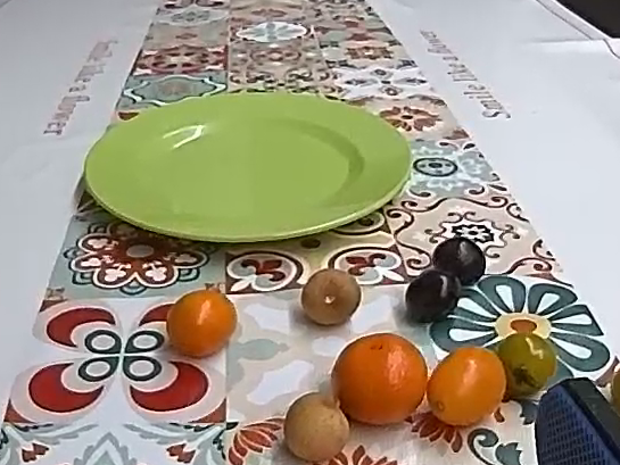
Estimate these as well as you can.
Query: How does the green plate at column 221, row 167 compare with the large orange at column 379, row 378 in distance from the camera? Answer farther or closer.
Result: farther
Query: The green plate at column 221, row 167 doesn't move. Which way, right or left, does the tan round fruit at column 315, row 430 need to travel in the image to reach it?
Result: left
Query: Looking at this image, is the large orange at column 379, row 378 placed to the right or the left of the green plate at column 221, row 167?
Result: right
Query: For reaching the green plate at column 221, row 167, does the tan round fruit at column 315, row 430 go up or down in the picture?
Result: up
